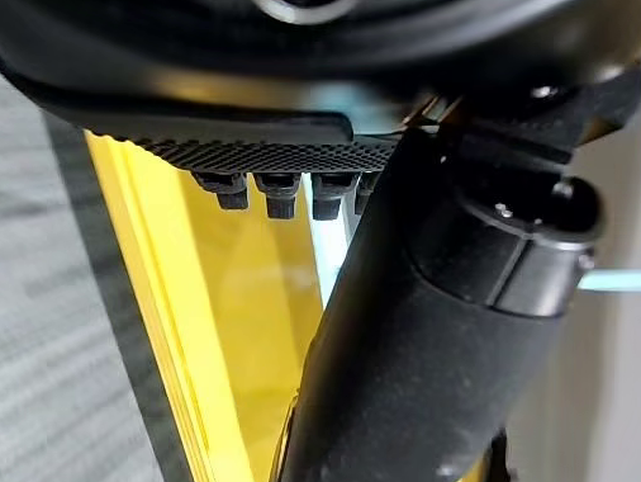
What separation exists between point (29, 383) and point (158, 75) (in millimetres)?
787

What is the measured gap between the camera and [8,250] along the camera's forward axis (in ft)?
1.949

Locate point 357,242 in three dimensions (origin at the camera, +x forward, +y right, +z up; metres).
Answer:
(0.073, 0.007, -0.001)

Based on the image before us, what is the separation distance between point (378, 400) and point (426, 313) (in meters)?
0.021

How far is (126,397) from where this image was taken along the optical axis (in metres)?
0.777

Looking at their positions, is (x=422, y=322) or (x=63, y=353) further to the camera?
(x=63, y=353)

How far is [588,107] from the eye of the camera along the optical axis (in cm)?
5.8

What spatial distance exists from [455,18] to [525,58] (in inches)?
0.47

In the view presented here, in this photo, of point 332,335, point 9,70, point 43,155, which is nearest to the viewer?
point 9,70

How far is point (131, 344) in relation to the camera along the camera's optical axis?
2.571 ft

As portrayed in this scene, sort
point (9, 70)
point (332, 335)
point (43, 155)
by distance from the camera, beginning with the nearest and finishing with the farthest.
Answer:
point (9, 70) → point (332, 335) → point (43, 155)

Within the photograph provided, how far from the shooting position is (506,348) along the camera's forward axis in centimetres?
6.6

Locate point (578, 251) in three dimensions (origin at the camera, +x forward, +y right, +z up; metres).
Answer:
(0.060, 0.039, -0.002)

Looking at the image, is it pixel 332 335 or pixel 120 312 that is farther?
pixel 120 312

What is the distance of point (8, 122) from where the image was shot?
0.587 metres

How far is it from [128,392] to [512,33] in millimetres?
914

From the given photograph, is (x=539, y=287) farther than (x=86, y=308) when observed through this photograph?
No

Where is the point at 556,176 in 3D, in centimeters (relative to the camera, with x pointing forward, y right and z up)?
(6.4, 3.8, 1.0)

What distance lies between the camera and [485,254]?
0.060 m

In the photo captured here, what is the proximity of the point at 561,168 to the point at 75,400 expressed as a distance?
85.6 centimetres

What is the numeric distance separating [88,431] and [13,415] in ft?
0.476

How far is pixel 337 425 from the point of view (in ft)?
0.256

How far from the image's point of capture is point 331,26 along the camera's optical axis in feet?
0.162
